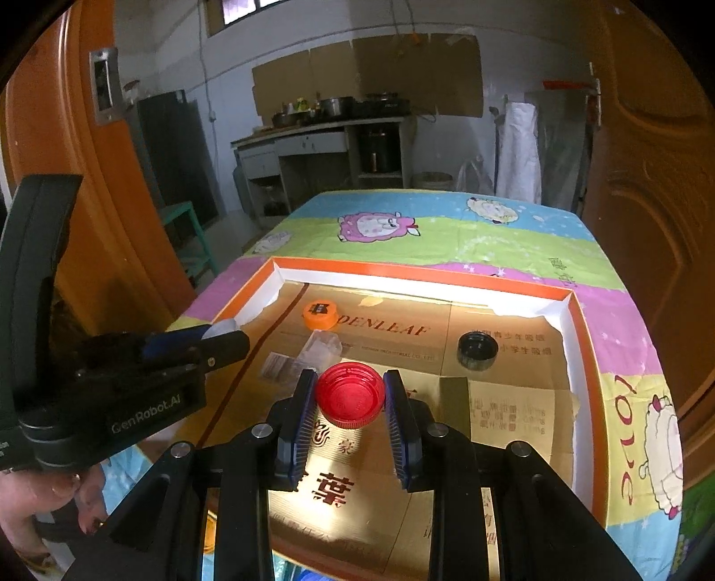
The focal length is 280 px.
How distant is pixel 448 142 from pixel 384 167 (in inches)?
22.55

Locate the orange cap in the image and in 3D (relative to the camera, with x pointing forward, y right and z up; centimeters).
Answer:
(320, 313), at (23.3, -2.7, -0.6)

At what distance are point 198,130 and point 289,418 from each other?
310.5cm

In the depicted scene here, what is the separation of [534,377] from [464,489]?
0.157 meters

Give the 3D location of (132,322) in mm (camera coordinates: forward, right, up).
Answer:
(234, -244, -18)

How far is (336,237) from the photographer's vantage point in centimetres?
37.7

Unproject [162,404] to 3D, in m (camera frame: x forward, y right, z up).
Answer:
(0.078, -0.069, -0.035)

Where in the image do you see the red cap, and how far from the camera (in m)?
(351,396), 0.120 m

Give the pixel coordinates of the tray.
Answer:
(586, 393)

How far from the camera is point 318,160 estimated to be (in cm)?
165.9

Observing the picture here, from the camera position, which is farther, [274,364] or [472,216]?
[472,216]

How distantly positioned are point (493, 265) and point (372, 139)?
151.4 centimetres

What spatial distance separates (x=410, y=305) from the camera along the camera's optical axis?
0.245 metres

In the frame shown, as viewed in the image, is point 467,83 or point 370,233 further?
point 467,83

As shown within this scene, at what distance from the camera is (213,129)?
205.0 cm

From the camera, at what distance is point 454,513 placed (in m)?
0.042

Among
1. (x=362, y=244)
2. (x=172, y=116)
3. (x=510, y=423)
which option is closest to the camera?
(x=510, y=423)

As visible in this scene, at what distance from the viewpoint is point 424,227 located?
365 mm

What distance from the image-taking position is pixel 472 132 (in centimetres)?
152.4

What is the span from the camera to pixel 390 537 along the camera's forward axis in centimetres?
11.0
